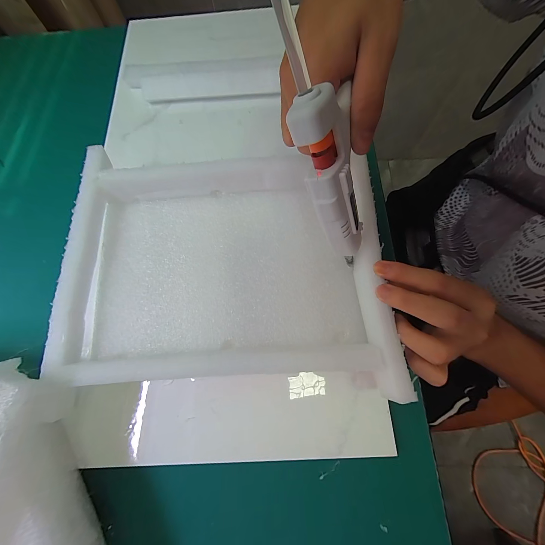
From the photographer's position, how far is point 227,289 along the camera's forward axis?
22.2 centimetres

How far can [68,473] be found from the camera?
0.634ft

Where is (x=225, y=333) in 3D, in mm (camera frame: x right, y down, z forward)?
(-40, 52, 211)

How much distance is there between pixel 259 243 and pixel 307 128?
12.1 cm

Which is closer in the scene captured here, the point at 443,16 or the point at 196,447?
the point at 196,447

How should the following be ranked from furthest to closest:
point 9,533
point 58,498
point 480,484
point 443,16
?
point 480,484 → point 443,16 → point 58,498 → point 9,533

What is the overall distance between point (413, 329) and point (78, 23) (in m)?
0.91

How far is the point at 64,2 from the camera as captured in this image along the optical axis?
521 mm

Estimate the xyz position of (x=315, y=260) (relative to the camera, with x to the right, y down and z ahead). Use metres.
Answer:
(0.039, -0.011, 0.227)

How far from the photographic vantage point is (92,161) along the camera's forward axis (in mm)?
240

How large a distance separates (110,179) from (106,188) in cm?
1.0

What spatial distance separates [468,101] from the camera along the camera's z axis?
951 mm

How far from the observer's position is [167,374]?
6.94 inches

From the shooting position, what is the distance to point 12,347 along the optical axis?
24.5 cm

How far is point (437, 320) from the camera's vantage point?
0.524ft

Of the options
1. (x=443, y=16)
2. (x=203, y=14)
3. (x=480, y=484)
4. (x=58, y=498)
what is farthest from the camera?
(x=480, y=484)

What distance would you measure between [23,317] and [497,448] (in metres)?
1.30

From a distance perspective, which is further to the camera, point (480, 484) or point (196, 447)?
point (480, 484)

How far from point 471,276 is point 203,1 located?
4.073 ft

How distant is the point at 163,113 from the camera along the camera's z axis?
32.8 cm

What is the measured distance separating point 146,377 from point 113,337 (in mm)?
61

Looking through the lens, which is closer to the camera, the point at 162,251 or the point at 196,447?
the point at 196,447

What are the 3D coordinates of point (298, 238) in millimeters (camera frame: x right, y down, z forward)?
(25, -33, 235)
